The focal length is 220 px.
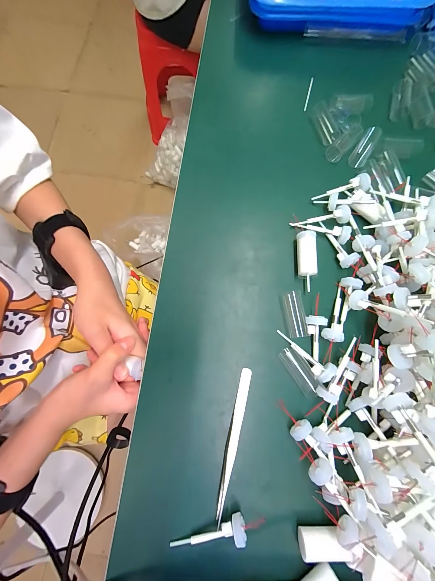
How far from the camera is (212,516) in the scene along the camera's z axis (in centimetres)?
20.3

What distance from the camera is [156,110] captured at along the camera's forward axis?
3.437ft

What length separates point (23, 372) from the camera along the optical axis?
256 mm

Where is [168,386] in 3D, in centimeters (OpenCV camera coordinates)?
(-5.3, 10.2, 23.5)

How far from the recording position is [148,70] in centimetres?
91.3

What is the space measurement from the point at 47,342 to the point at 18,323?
3.8 centimetres

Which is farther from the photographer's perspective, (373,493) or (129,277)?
(129,277)

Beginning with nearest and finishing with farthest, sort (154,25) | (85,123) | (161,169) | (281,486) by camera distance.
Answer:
(281,486) → (154,25) → (161,169) → (85,123)

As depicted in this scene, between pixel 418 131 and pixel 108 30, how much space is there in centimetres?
207.7

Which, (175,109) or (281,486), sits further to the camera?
(175,109)

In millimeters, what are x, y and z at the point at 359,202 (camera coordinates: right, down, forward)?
(165, -102, 257)

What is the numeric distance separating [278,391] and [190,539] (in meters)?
0.149

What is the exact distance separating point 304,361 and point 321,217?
0.167 metres

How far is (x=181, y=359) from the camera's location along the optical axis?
0.238 meters

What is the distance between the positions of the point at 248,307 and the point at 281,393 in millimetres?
93

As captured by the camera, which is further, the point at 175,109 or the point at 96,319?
the point at 175,109

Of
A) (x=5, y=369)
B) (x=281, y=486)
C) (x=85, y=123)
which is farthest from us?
(x=85, y=123)

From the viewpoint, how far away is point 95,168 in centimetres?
116.3

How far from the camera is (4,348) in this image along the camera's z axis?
0.810 feet

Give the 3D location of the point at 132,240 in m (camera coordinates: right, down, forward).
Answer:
(-0.362, -0.210, 0.940)

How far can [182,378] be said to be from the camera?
9.26 inches

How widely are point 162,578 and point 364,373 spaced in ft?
0.816

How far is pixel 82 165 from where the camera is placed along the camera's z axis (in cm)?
117.1
